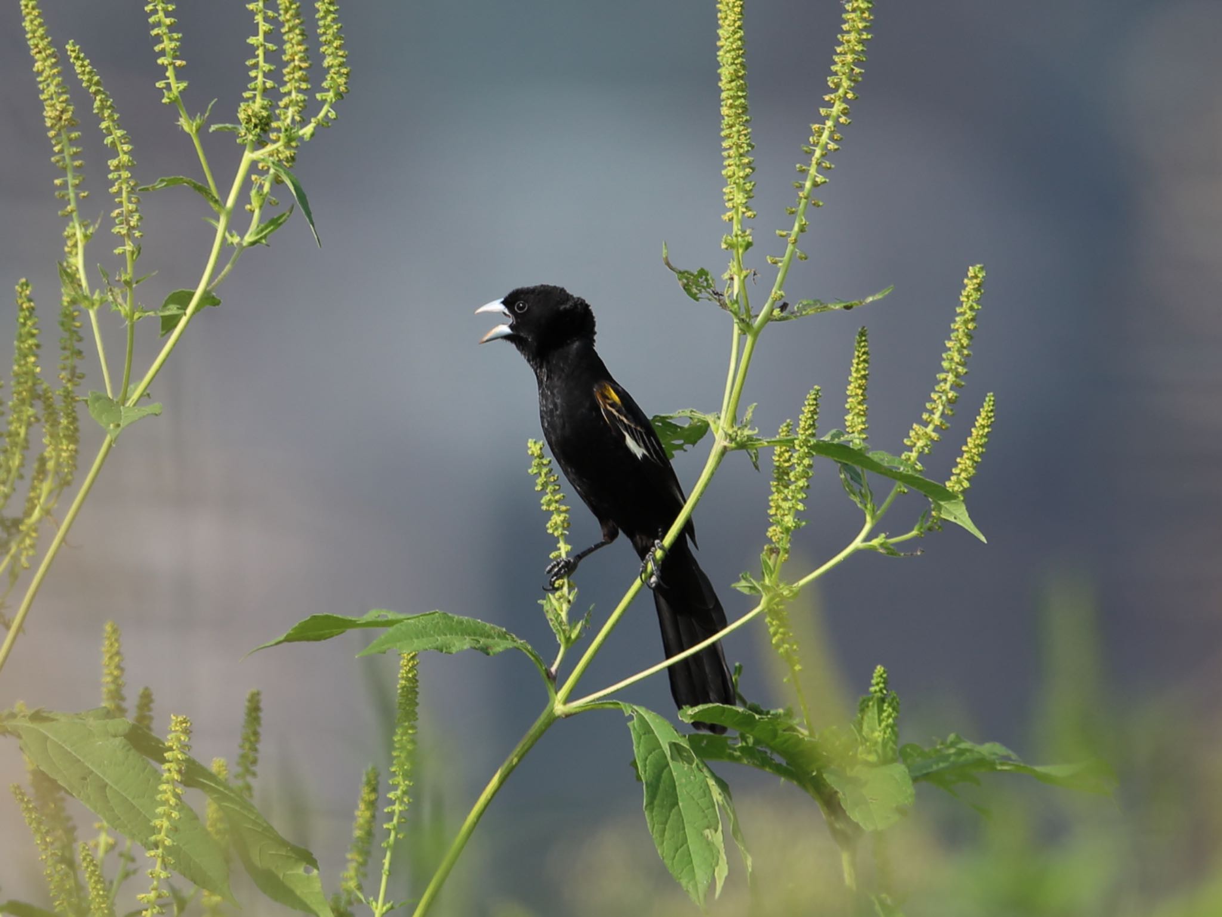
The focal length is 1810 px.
Q: Measure the width of the yellow-green flower spike @ (121, 154) from the image. Measure in centimeters. Tell me briefly.
A: It's about 0.9 centimeters across.
Q: Whats the length of the yellow-green flower spike @ (121, 154)
Measure in centimeters. Tell me briefly.
A: Roughly 9.0 centimeters.
Q: What does the serrated green leaf @ (903, 477) measure lengthwise, in centimeters? Tell me briefly.
A: It's about 9.0 centimeters long.
Q: Find the depth of the yellow-green flower spike @ (121, 154). Measure in centimeters. Tell me briefly.
A: It's about 66.7 centimeters away.
